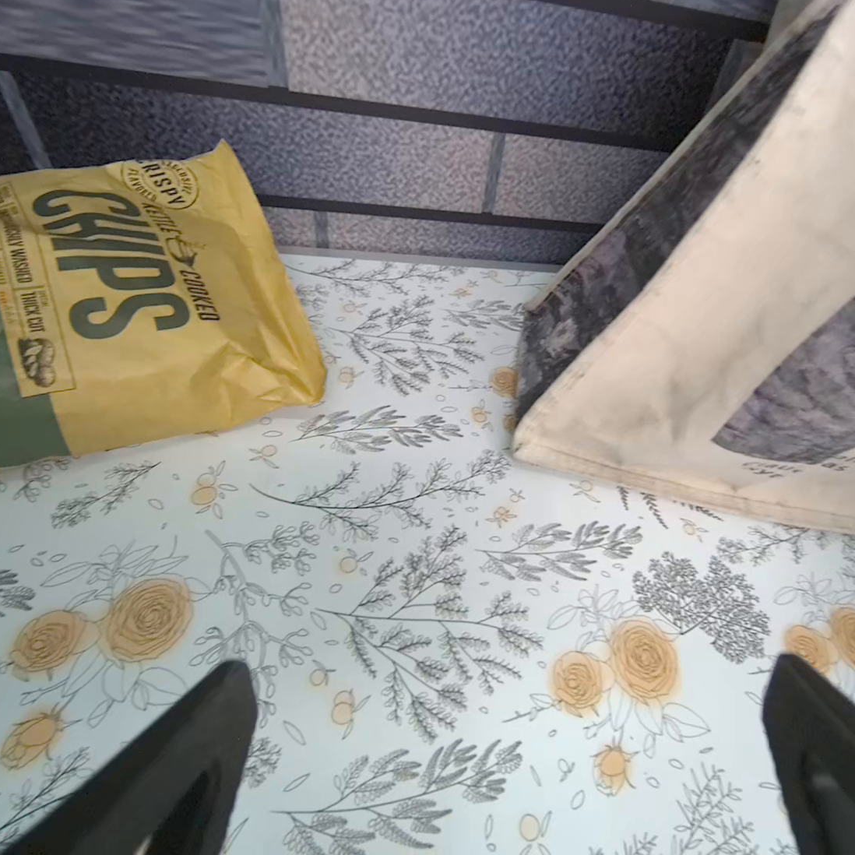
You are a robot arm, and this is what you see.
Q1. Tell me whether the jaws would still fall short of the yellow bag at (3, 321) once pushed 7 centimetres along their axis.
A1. yes

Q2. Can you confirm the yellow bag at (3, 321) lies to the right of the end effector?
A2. no

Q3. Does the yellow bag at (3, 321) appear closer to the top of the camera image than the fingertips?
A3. yes

